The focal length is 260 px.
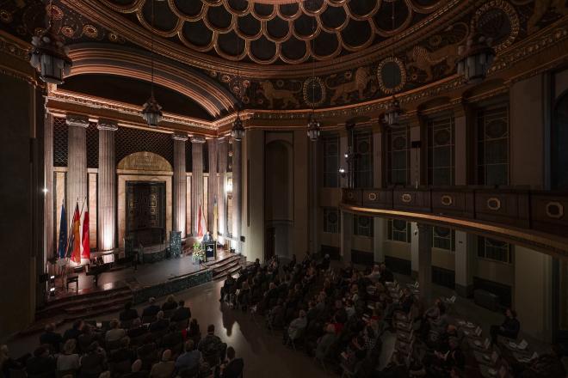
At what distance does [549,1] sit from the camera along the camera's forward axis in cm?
717

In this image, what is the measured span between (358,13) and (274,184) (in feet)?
31.9

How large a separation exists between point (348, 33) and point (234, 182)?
9.90 metres

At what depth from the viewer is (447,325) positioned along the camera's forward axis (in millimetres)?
6828

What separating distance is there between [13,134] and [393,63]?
14.4 m

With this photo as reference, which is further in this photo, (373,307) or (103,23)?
(103,23)

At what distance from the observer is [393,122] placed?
25.7 ft

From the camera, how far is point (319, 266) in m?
12.2

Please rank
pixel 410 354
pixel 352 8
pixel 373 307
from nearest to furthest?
1. pixel 410 354
2. pixel 373 307
3. pixel 352 8

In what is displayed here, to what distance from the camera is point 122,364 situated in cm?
498

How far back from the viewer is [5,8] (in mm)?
7039

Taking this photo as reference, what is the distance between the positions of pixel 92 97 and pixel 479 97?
1675cm

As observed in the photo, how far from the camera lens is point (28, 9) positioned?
7426 mm

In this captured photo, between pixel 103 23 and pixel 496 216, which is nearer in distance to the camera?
pixel 496 216

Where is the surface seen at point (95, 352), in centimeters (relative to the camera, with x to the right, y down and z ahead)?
(-361, 313, 504)

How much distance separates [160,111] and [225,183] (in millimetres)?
9733

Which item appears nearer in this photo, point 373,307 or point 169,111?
point 373,307

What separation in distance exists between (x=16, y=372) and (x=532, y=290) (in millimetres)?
12198

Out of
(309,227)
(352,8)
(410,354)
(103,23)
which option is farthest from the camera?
(309,227)

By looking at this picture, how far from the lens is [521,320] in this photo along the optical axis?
793 cm

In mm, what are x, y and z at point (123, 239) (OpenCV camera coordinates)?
(-8294, 2602, 13625)

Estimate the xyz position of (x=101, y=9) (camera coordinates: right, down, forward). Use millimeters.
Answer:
(-7038, -6938, 10195)

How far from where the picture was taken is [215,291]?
11031mm
